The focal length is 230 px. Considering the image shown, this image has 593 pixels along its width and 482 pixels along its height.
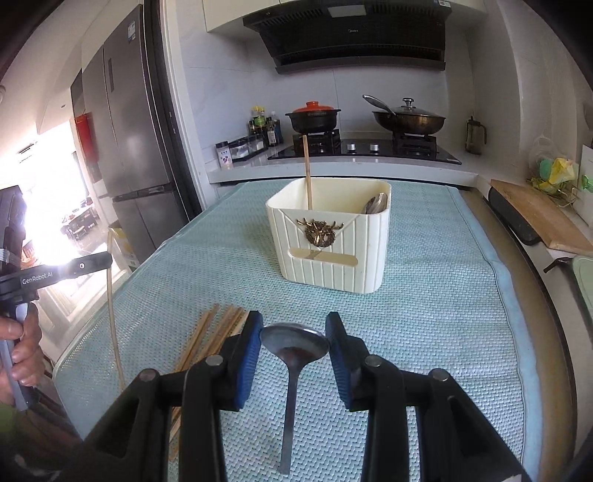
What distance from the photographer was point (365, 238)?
0.25 meters

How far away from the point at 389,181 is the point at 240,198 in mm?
477

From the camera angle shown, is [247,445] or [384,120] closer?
[247,445]

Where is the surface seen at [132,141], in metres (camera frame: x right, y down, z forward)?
(-0.821, -0.588, 0.835)

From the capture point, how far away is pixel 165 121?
695mm

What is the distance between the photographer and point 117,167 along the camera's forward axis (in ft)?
3.27

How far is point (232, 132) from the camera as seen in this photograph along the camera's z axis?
992 millimetres

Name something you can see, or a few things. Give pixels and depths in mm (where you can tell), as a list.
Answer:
- metal spoon (295, 349): 103 mm
- loose chopsticks (219, 335)
- wooden cutting board (537, 215)
- mat (445, 304): 266 mm

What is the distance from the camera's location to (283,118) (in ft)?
3.82

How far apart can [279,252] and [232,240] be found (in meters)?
0.20

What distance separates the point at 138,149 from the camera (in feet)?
2.80

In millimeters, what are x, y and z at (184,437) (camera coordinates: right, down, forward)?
(-28, 47, 40)

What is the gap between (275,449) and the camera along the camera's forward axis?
160 mm

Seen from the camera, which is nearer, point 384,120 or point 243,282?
point 243,282

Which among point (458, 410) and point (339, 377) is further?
point (339, 377)

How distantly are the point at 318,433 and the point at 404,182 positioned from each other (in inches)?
26.79

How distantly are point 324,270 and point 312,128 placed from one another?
31.37 inches

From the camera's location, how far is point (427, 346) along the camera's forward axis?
0.22 m
